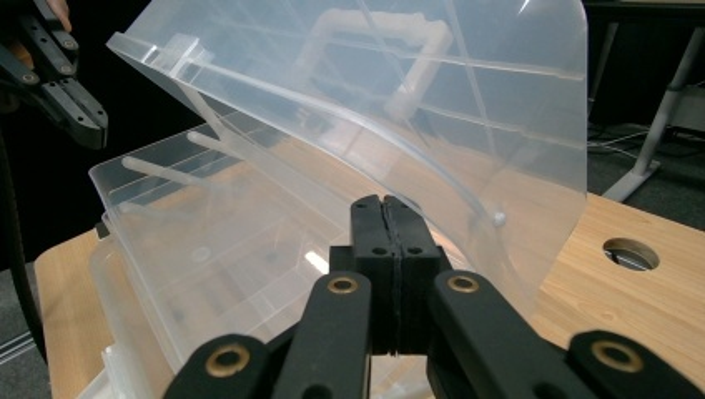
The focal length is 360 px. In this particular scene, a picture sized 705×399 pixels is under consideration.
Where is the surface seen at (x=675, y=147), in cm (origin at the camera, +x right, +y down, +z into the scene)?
(149.2, -24.0, 165.1)

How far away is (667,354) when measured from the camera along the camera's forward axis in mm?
297

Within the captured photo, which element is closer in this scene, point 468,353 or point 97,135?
point 468,353

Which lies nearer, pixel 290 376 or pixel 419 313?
pixel 290 376

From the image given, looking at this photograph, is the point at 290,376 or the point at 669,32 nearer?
the point at 290,376

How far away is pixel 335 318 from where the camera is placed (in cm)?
6.0

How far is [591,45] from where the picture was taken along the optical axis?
1763 mm

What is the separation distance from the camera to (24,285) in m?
0.340

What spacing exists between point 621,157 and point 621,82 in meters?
0.383

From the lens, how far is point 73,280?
1.472ft

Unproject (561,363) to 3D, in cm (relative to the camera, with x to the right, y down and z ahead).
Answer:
(2.9, 2.3, 5.0)

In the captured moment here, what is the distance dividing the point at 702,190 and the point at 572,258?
1527mm

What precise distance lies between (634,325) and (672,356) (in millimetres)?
32

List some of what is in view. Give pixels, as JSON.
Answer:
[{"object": "lid", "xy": [399, 107]}]

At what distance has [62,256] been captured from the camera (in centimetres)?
48.9

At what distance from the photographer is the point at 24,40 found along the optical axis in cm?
22.3

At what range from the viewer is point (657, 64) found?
5.181 feet

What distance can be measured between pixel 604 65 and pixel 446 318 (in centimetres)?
215.4
